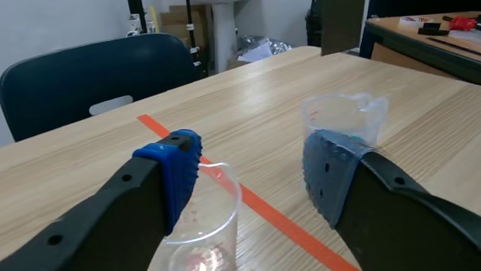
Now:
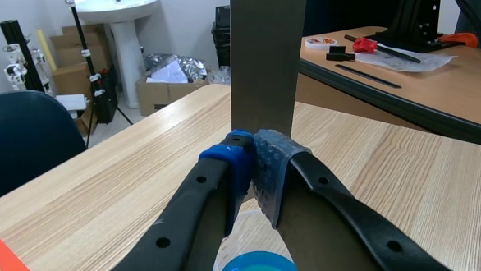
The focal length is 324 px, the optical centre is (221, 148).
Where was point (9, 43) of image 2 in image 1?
[132, 13]
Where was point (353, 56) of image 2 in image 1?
[447, 32]
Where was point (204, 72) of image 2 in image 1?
hidden
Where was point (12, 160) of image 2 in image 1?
[147, 85]
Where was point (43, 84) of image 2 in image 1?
hidden
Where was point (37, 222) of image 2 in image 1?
[175, 112]
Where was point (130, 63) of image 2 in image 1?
[225, 42]
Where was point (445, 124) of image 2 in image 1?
out of view
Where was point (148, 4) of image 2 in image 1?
out of view
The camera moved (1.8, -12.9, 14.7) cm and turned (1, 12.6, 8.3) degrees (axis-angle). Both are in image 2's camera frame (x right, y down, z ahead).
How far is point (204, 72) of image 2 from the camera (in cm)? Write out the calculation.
Same point in image 1: hidden, so can't triangulate
Estimated depth ≈ 228.5 cm
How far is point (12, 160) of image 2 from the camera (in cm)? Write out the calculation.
Same point in image 1: (147, 85)
Lens distortion: small
With the camera's turn undone = (147, 85) rotated by (-1, -12.6, -8.3) degrees = (58, 104)
Disparity in y = 104 − 160 = -56 px
Pixels from centre = 104 − 148 = -44 px
Depth = (focal length × move down − pixels from centre × move ahead) ÷ disparity = (324 × (-12.9) − (-44) × 14.7) ÷ (-56) = (-4179.6 − (-646.8)) ÷ (-56) = -3532.8 ÷ (-56) = 63.1 cm
